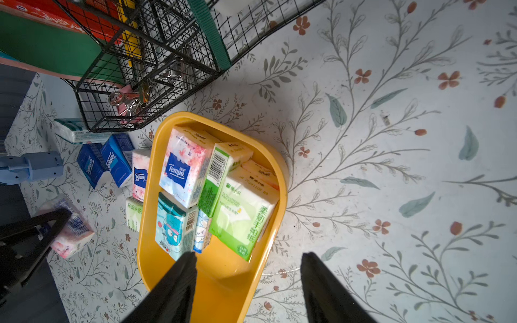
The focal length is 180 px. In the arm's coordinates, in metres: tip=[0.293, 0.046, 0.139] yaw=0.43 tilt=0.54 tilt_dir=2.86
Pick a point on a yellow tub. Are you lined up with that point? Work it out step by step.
Yellow tub: at (229, 277)
Going straight down, the gripper lands at: (285, 211)
Gap right in the picture ≈ -0.099 m
Gap up in the picture ≈ -0.138 m
Picture right, in the arm's axes = (cos(yaw), sin(yaw)) = (cos(0.43), sin(0.43)) = (0.909, 0.417)
Picture up, in the arm's axes = (-sin(yaw), cos(yaw)) = (-0.417, 0.909)
Move = gap right · picture right + gap up · picture up = -0.099 · (0.909, 0.417) + (-0.138) · (-0.417, 0.909) = (-0.032, -0.167) m
Goal = tip + move = (0.293, 0.046) + (-0.032, -0.167) = (0.261, -0.121) m
Length of the move = √((-0.032)² + (-0.167)²) = 0.170 m
Lined up (within 0.02 m)? 0.170 ≥ 0.02, so no
